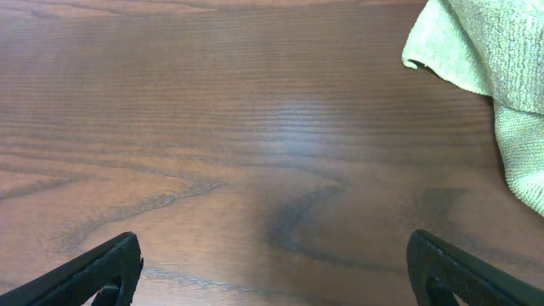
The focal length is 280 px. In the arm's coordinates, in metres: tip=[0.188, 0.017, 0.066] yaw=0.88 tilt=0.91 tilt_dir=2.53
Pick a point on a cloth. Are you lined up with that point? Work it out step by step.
Cloth: at (477, 37)
Going straight down, the gripper lands at: (281, 270)
Error right in the image ≈ 0.136 m
Error up in the image ≈ 0.142 m
Image right, in the arm's axes = (cos(yaw), sin(yaw)) = (cos(0.88), sin(0.88)) = (0.637, 0.771)
Image up, in the arm's axes = (-sin(yaw), cos(yaw)) = (-0.771, 0.637)
Move = error right · image right + error up · image up = 0.136 · (0.637, 0.771) + 0.142 · (-0.771, 0.637) = (-0.023, 0.195) m
Goal = tip + move = (0.188, 0.017) + (-0.023, 0.195) = (0.165, 0.212) m
Distance to move = √((-0.023)² + 0.195²) = 0.196 m
Lined up (within 0.02 m)? 0.196 ≥ 0.02, so no
